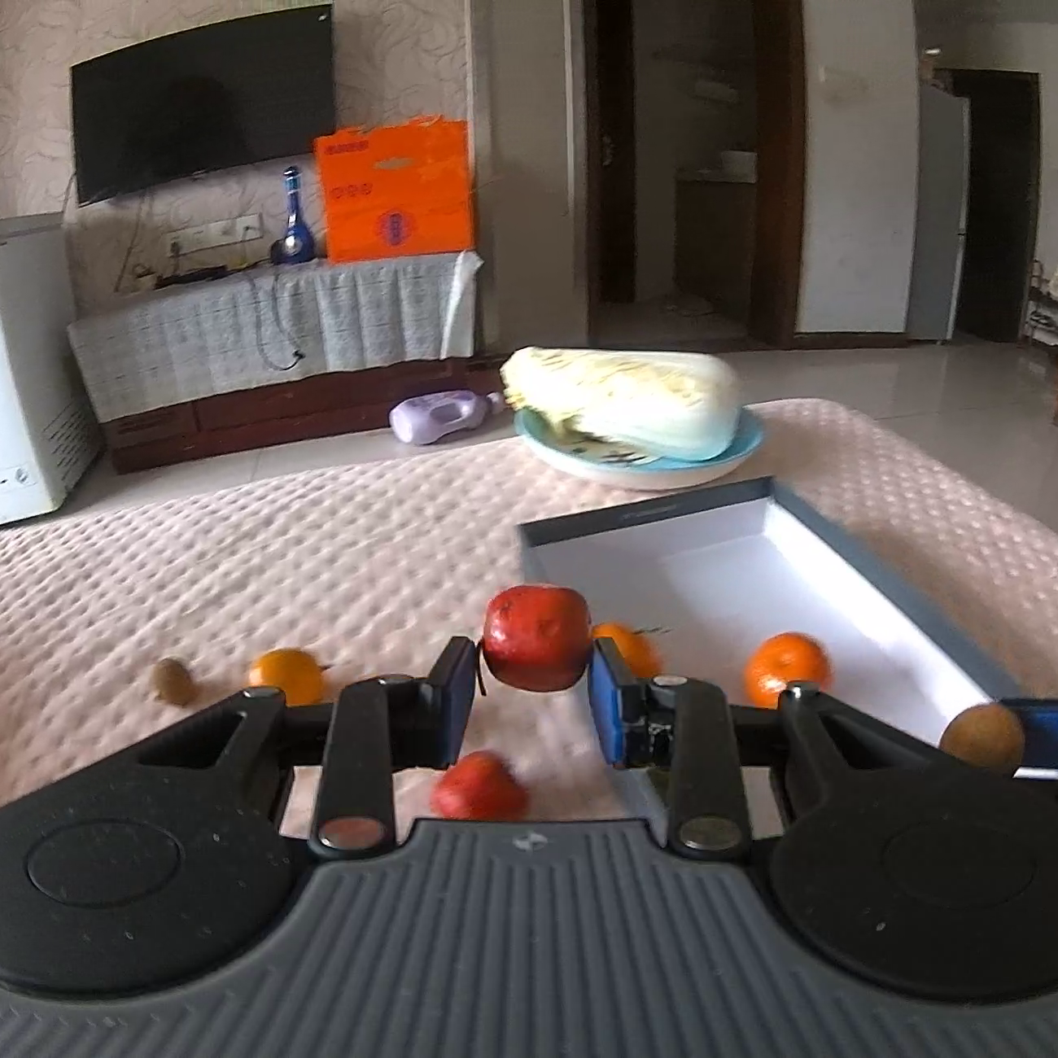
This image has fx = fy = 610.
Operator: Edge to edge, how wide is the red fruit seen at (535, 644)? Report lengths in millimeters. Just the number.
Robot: 27
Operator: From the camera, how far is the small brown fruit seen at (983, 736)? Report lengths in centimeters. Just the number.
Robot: 9.9
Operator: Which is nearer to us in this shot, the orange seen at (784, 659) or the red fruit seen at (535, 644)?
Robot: red fruit
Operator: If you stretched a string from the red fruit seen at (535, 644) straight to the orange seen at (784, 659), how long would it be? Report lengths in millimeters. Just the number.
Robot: 149
